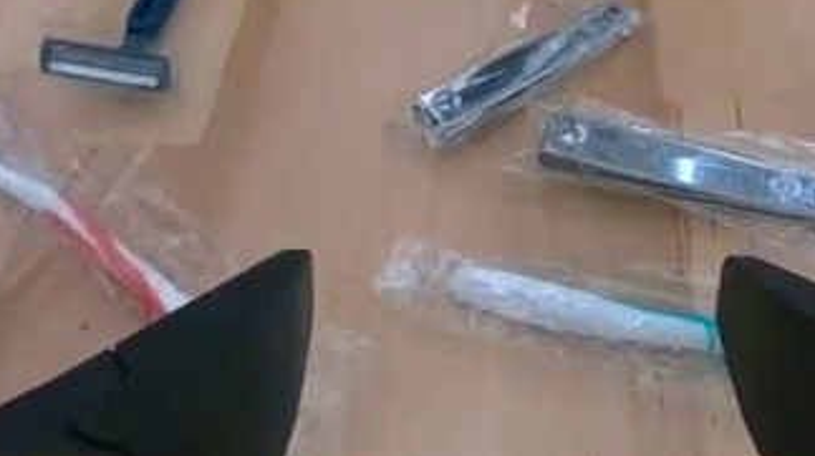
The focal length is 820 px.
Can you tell me whether the teal toothbrush located at (576, 306) is more than 8 in from the gripper's fingertips in a straight line? Return JSON. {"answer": false}
When the red toothbrush located at (61, 205) is moved to the teal toothbrush located at (576, 306), does it go right or left in the photo? Return JSON. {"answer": "right"}
In the wrist camera image, which vertical direction is the red toothbrush located at (61, 205) from the teal toothbrush located at (576, 306)? Reply with down or up. Return JSON. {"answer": "up"}
